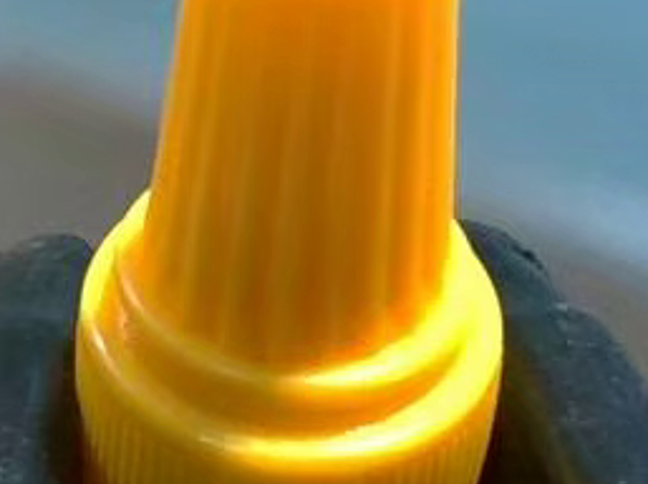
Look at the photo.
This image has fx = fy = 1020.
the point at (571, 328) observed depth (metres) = 0.07
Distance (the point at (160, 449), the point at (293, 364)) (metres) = 0.01
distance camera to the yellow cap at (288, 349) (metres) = 0.06
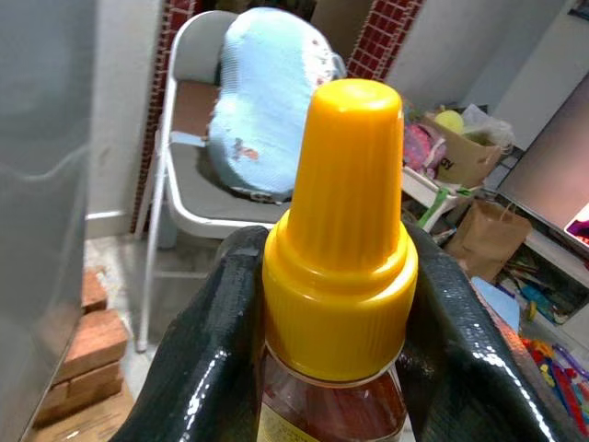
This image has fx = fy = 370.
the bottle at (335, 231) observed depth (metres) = 0.06
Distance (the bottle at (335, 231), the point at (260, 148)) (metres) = 0.85
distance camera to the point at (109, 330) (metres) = 0.75
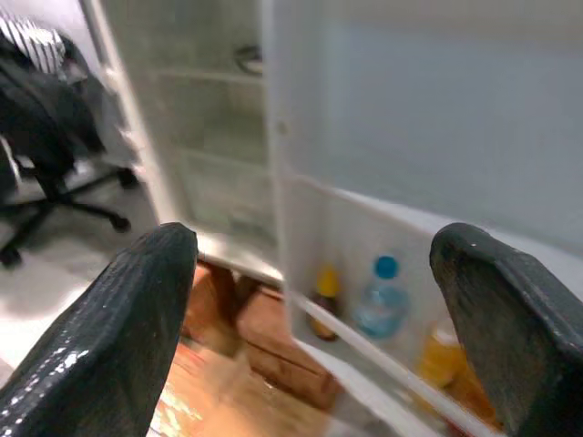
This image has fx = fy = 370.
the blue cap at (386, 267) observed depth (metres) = 0.47
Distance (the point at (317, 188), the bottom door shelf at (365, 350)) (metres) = 0.24
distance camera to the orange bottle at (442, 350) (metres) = 0.45
